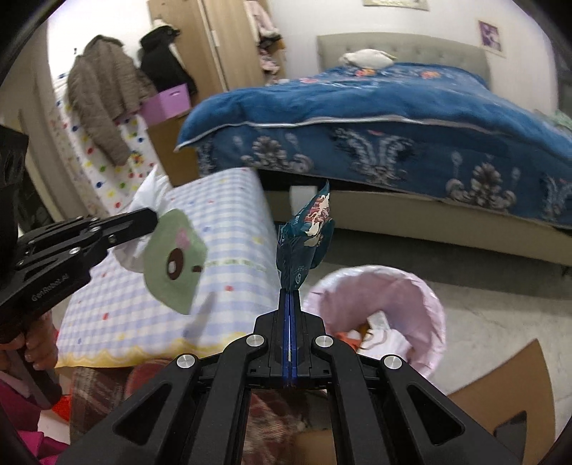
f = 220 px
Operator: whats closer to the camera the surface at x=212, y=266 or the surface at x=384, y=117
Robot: The surface at x=212, y=266.
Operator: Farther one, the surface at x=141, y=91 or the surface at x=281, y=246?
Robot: The surface at x=141, y=91.
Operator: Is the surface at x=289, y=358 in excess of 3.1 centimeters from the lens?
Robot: Yep.
